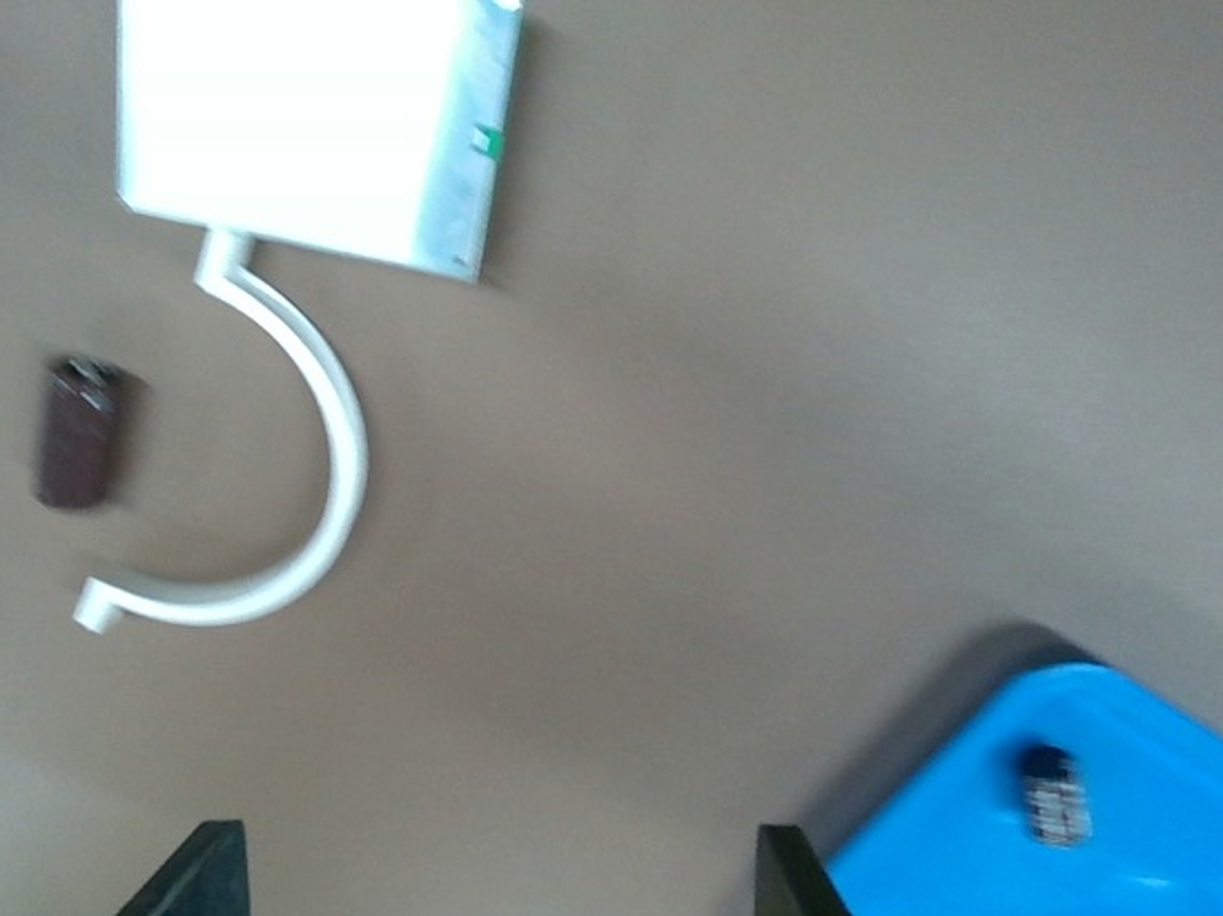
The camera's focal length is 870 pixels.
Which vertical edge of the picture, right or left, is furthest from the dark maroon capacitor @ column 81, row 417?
right
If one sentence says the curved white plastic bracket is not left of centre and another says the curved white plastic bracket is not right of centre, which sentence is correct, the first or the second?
the second
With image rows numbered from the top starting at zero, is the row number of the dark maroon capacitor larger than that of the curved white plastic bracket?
no
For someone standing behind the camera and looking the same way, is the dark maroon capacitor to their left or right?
left
